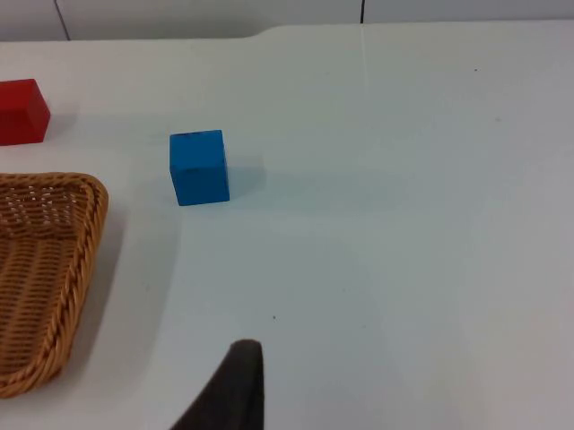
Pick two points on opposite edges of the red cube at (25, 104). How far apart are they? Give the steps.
Real span ≈ 6.6 cm
Opposite edges: (25, 80), (25, 142)
Apparent span = 142 − 80 = 62 px
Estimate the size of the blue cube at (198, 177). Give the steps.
Real span ≈ 6.6 cm
Opposite edges: (194, 133), (201, 202)
Apparent span = √((201 − 194)² + (202 − 133)²) = 69 px
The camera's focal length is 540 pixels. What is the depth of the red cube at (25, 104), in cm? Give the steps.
Distance from the camera = focal length × real span / apparent span = 540 × 6.6 / 62 = 57.5 cm
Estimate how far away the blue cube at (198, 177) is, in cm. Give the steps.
Distance from the camera = focal length × real span / apparent span = 540 × 6.6 / 69 = 51.7 cm
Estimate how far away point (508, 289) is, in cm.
45.4
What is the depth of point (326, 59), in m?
0.678
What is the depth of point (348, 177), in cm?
54.5
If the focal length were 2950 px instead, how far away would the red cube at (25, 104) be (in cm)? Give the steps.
Distance from the camera = focal length × real span / apparent span = 2950 × 6.6 / 62 = 314.0 cm
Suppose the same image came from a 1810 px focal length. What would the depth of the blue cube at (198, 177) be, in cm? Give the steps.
Distance from the camera = focal length × real span / apparent span = 1810 × 6.6 / 69 = 173.1 cm
